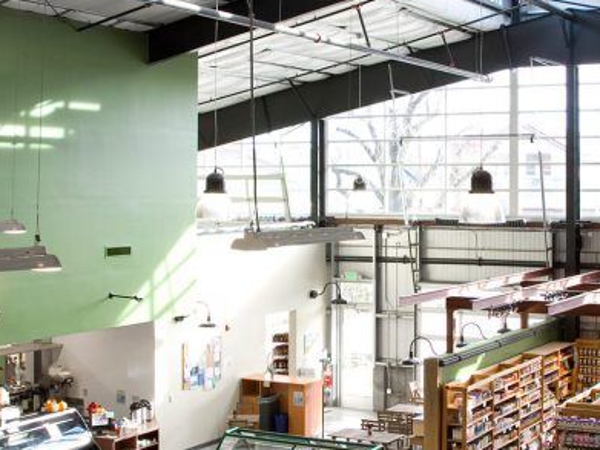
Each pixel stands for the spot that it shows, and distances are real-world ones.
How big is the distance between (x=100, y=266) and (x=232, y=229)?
3647 millimetres

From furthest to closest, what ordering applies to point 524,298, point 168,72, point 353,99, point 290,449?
point 353,99 → point 168,72 → point 290,449 → point 524,298

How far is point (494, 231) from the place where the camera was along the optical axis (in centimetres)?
1971

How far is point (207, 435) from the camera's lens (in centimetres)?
1765

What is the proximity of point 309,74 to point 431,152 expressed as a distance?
286 cm

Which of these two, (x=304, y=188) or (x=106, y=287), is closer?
(x=106, y=287)

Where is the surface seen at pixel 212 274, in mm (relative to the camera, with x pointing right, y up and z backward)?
(-1481, -855, -17607)

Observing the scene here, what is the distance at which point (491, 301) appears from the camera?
11.0 meters

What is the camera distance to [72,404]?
16394 mm

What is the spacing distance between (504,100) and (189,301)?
720 cm

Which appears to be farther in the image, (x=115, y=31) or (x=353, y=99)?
(x=353, y=99)

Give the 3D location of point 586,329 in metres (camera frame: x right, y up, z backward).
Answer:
(5.38, -1.96, -18.55)

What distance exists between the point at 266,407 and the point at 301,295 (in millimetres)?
3044

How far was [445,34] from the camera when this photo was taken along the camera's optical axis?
18713 millimetres

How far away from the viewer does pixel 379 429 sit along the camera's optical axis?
17327 millimetres

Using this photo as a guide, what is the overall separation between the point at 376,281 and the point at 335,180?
7.53 ft

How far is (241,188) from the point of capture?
2074 cm

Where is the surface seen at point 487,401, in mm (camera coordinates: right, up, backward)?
(2807, -2644, -14908)

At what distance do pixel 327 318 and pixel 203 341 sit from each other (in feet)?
14.3

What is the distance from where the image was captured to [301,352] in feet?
66.7

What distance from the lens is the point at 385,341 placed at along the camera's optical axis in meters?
20.9

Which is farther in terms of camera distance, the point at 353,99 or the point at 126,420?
the point at 353,99

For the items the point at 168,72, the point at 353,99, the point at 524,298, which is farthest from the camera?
the point at 353,99
